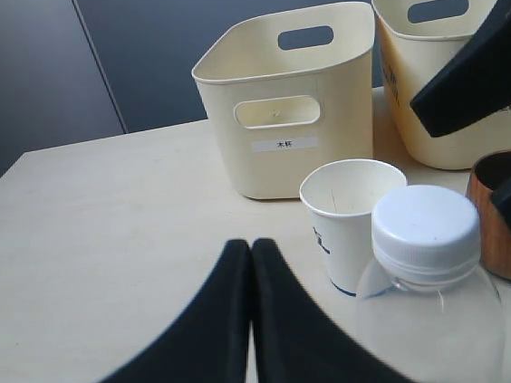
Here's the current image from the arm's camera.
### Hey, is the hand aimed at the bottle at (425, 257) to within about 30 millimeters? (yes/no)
No.

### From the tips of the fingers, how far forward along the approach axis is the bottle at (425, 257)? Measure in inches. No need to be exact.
2 inches.

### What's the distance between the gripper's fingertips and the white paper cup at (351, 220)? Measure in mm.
207 millimeters.

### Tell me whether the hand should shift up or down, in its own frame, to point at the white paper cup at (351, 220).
Down.

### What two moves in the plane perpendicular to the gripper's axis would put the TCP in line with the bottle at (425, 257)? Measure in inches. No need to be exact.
3 inches to the right and 1 inch down.

